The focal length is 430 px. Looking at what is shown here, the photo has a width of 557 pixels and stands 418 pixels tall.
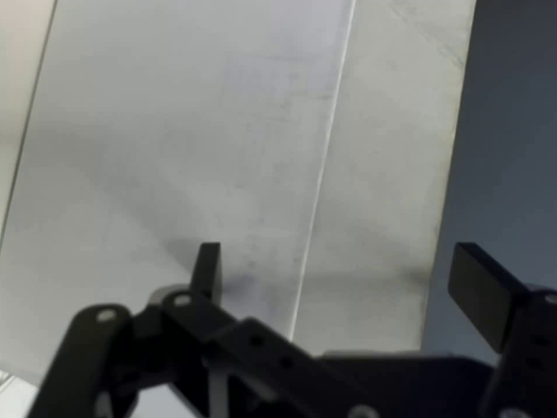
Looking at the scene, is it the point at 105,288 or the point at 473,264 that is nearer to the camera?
the point at 473,264

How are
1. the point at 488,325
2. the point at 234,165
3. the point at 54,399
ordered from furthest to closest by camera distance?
the point at 234,165
the point at 488,325
the point at 54,399

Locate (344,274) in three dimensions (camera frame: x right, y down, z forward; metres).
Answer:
(0.023, 0.023, 0.151)

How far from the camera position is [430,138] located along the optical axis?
0.501 ft

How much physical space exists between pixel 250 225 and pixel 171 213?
0.110 ft

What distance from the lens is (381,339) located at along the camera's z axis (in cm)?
14.9

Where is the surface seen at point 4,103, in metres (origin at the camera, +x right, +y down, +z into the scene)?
(-0.119, -0.046, 0.179)

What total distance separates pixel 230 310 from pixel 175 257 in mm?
30

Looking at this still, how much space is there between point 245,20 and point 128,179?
0.257ft

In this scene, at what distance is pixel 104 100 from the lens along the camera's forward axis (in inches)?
7.06

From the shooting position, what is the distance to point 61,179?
0.182m

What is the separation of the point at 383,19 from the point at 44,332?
0.185 m

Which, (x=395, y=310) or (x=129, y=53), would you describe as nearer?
(x=395, y=310)

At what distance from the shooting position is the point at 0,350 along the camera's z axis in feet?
0.605

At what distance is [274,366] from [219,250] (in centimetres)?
6.7

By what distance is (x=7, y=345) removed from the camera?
0.184 meters

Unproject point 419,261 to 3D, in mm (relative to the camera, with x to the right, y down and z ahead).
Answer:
(49, 18, 151)

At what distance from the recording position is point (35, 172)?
0.186m

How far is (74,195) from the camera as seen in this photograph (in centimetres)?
18.0

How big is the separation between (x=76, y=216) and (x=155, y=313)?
0.088 metres

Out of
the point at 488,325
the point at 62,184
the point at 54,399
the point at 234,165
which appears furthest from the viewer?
the point at 62,184

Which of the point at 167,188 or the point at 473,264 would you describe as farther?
the point at 167,188

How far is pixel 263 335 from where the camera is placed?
0.305ft
